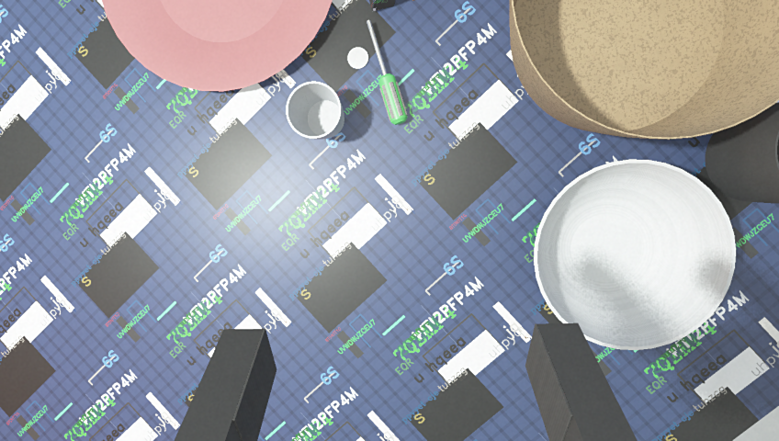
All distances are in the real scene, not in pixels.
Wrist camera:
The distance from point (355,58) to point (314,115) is 7.4 cm.
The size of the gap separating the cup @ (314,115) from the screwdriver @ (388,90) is 4.3 cm.
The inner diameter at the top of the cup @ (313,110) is 5.0 cm.
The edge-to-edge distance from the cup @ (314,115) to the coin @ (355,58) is 4.1 cm.
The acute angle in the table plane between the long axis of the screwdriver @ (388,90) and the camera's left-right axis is 72°.
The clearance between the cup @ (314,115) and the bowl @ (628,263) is 21.0 cm.
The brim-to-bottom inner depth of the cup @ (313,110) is 4.5 cm.
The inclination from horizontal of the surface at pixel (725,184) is 88°.
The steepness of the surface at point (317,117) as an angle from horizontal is 0°.
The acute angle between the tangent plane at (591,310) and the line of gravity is 42°.
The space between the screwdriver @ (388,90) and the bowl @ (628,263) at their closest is 16.6 cm.
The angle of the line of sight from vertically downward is 6°.
